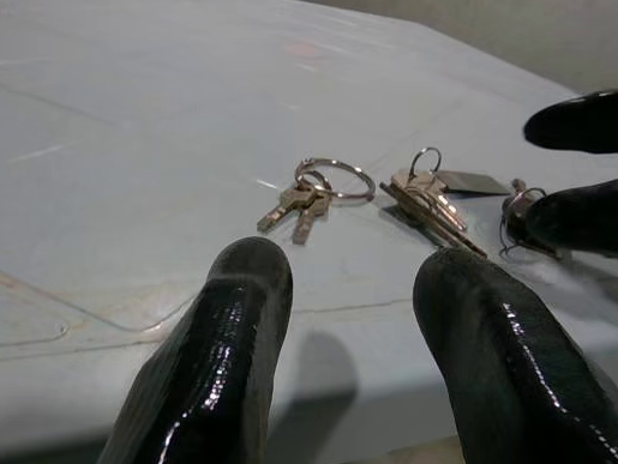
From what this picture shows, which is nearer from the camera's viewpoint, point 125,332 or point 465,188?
point 125,332

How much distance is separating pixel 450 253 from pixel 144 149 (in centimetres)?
18.3

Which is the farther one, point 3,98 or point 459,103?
point 459,103

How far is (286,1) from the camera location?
79.5cm

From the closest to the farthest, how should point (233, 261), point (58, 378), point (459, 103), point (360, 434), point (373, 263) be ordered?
point (233, 261) < point (58, 378) < point (360, 434) < point (373, 263) < point (459, 103)

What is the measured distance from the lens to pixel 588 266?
0.23 m

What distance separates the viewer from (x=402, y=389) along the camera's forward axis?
0.15 meters

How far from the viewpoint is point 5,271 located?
15.2cm

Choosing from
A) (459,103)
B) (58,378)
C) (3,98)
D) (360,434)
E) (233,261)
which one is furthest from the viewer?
(459,103)

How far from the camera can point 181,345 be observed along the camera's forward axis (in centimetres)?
6.7

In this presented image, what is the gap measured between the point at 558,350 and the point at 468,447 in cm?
2.3

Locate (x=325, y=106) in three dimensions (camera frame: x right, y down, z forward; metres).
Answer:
(0.013, -0.093, 0.358)

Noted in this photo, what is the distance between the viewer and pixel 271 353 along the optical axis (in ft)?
0.27

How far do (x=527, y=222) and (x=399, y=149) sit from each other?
0.12 metres

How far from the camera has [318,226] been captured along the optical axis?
0.21m

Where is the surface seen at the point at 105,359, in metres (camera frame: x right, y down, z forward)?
(-0.055, 0.034, 0.132)

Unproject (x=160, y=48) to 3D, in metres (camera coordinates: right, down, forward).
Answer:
(-0.121, -0.150, 0.399)

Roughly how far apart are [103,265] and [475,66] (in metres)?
0.70

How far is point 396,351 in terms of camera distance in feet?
0.52

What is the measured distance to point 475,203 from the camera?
26.2 centimetres

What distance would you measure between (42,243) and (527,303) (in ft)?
0.51

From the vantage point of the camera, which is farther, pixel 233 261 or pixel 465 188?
pixel 465 188

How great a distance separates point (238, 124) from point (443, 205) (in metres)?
0.13
